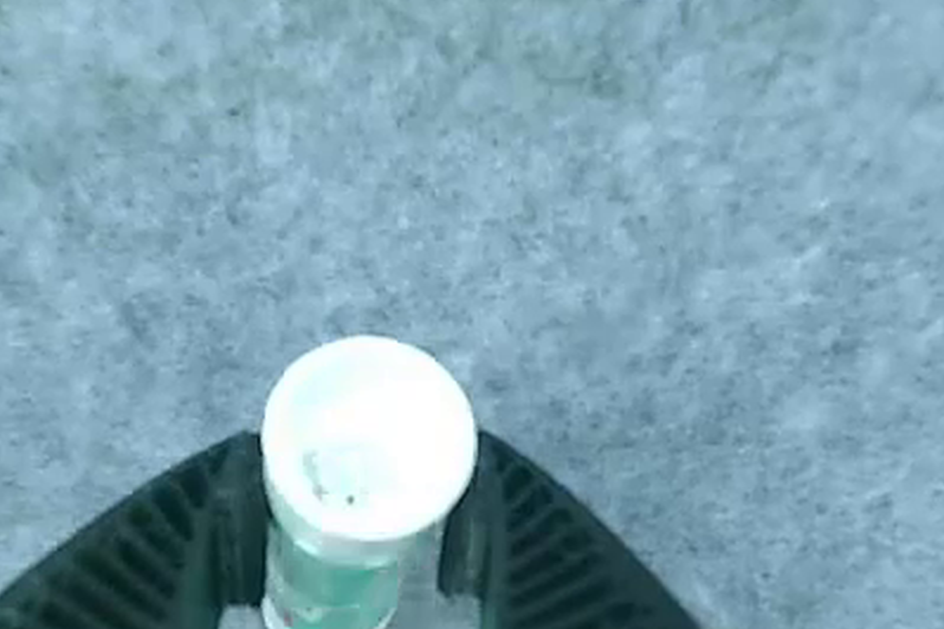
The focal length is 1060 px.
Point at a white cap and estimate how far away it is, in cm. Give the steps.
Location: (365, 431)
Opposite edges: (274, 512), (450, 376)
Apparent span = √((450 − 274)² + (512 − 376)²) = 222 px
True span ≈ 2.4 cm
Depth = focal length × true span / apparent span = 1060 × 2.4 / 222 = 11.5 cm
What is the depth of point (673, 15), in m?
0.139
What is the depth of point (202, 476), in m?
0.120
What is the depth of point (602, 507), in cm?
16.7
